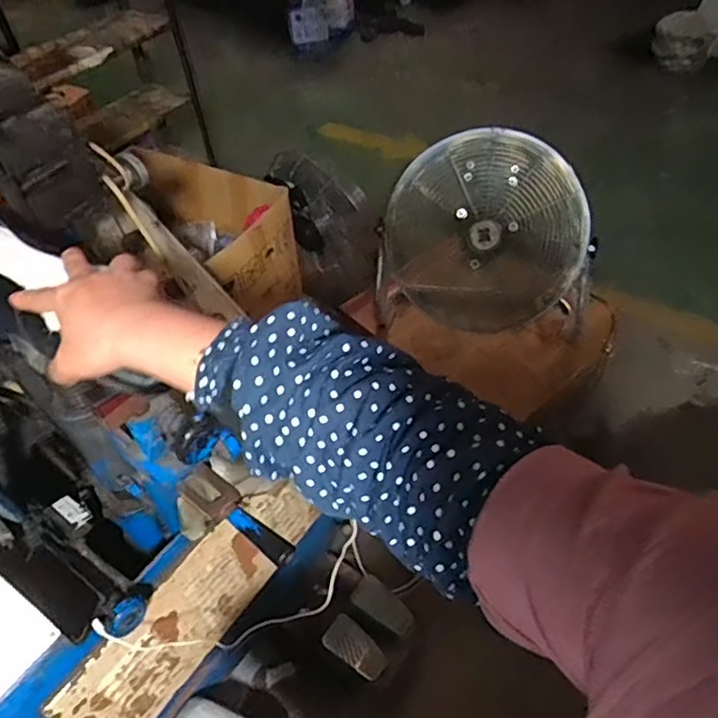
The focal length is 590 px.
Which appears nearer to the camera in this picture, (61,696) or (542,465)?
(542,465)

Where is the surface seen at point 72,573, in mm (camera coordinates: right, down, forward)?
(-401, 301, 825)

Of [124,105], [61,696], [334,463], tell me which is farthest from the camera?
[124,105]

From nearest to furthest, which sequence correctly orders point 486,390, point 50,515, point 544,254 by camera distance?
point 50,515 < point 544,254 < point 486,390

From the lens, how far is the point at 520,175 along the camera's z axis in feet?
4.757

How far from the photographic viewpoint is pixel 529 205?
149.3cm

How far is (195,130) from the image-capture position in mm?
2005

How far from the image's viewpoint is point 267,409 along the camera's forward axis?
1.263 feet

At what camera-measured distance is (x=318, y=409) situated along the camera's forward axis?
0.382 metres

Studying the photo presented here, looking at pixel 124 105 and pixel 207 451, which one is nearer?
pixel 207 451

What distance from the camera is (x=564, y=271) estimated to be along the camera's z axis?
1571 millimetres

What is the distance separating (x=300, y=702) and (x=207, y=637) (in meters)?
0.344

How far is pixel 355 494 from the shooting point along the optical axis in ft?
1.262

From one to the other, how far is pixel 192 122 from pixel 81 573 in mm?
1606

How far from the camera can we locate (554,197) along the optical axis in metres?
1.430

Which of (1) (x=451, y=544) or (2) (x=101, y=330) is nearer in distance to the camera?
(1) (x=451, y=544)

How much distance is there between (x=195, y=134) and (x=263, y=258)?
3.091ft

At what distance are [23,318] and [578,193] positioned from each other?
1.237m

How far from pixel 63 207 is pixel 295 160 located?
4.017ft

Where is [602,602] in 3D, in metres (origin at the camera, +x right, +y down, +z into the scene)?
(0.098, 0.098, 0.237)

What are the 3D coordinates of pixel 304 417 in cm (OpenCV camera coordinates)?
(-3.6, 3.9, 38.6)

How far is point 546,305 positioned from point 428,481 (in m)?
1.546

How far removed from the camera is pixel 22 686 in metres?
0.758
